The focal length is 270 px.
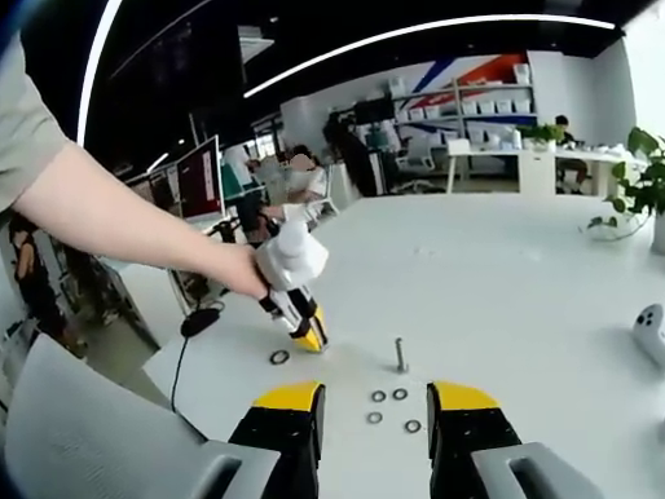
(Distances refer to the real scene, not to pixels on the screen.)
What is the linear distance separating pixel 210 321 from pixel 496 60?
585.7cm

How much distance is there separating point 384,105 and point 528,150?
230.1 centimetres

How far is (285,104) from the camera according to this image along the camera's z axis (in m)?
5.890

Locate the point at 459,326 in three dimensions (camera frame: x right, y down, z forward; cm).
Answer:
(19.2, 11.7, 37.3)

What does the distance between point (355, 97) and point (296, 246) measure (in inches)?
239.78

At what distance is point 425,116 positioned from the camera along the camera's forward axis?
4825 millimetres

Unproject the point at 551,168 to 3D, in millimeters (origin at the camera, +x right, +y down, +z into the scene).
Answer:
(2147, -862, 2005)

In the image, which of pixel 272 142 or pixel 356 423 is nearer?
pixel 356 423

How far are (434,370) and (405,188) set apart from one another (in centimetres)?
424.0

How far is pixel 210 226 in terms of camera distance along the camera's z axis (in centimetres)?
70.3

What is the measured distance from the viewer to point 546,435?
0.168 metres

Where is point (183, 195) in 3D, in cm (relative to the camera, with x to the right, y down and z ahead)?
(-55.5, -20.2, 89.2)

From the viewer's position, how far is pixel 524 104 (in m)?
3.524

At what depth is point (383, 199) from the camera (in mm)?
1217

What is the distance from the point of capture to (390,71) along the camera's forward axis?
4.793 metres

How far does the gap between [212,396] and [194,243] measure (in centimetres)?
24.9

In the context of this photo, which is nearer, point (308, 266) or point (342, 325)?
point (308, 266)

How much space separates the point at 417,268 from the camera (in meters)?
0.572

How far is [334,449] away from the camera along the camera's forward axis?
0.802 ft

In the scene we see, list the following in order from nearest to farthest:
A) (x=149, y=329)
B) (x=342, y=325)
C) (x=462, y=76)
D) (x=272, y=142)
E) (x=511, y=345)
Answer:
(x=511, y=345) → (x=342, y=325) → (x=149, y=329) → (x=462, y=76) → (x=272, y=142)

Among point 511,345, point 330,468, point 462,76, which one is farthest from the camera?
point 462,76

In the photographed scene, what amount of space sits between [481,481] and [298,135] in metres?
6.667

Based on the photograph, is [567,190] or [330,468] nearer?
[330,468]
